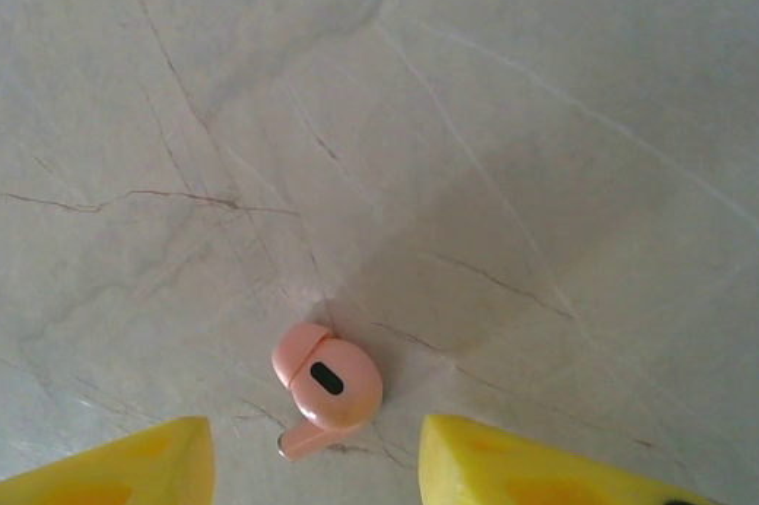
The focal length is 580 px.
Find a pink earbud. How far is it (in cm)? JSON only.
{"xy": [333, 381], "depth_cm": 10.2}
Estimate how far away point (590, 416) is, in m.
0.090
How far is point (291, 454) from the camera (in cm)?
11.7
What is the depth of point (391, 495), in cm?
11.3
